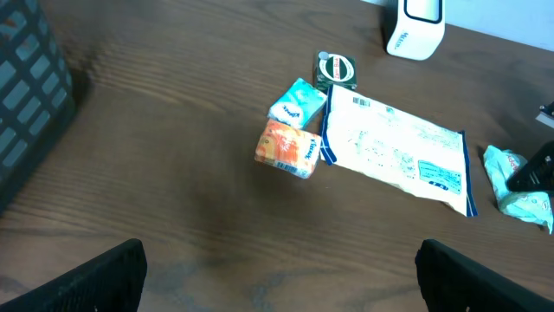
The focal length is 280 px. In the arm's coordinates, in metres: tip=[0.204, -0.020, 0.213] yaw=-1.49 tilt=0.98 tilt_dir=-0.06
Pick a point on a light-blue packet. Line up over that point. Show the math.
Light-blue packet: pixel (295, 108)
Going straight down, the gripper lands at: (233, 292)
Error right in the image: about 0.061 m
Error up in the image: about 0.217 m
Image right, in the arm's axes = (cos(yaw), sin(yaw)) = (cos(-1.49), sin(-1.49)) = (0.081, -0.997)
Image up, in the arm's axes = (-sin(yaw), cos(yaw)) = (0.997, 0.081)
Move = error right * image right + error up * image up = 0.061 * (0.081, -0.997) + 0.217 * (0.997, 0.081) = (0.221, -0.043) m
Target = tip + move = (0.204, -0.020) + (0.221, -0.043) = (0.425, -0.063) m
Distance to move = sqrt(0.221^2 + (-0.043)^2) = 0.225 m
Lined up already (within 0.02 m)? 0.225 >= 0.02, so no
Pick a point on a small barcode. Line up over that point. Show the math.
Small barcode: pixel (358, 100)
Going straight down, the gripper lands at: (233, 292)
Error right in the image: about 0.146 m
Error up in the image: about 0.235 m
Image right, in the arm's axes = (cos(yaw), sin(yaw)) = (cos(-1.49), sin(-1.49)) = (0.081, -0.997)
Image up, in the arm's axes = (-sin(yaw), cos(yaw)) = (0.997, 0.081)
Move = error right * image right + error up * image up = 0.146 * (0.081, -0.997) + 0.235 * (0.997, 0.081) = (0.246, -0.127) m
Target = tip + move = (0.204, -0.020) + (0.246, -0.127) = (0.450, -0.147) m
Distance to move = sqrt(0.246^2 + (-0.127)^2) = 0.277 m
Lined up already (within 0.02 m)? 0.277 >= 0.02, so no
